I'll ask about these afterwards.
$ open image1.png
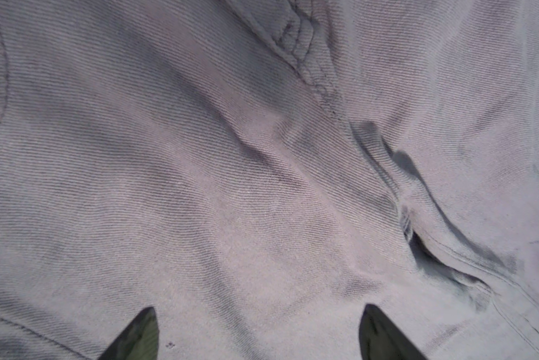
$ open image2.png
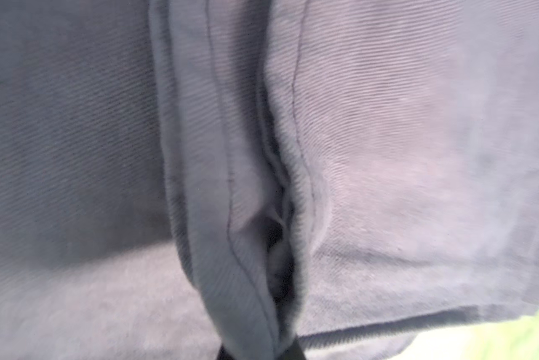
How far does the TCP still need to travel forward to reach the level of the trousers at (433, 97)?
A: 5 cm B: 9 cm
A
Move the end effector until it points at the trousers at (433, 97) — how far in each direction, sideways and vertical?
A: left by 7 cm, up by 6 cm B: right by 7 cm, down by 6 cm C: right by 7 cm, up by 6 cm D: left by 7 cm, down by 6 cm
C
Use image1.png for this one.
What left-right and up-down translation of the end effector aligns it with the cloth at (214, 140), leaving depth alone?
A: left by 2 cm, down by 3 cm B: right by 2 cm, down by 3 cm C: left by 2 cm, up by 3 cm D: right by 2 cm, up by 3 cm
C
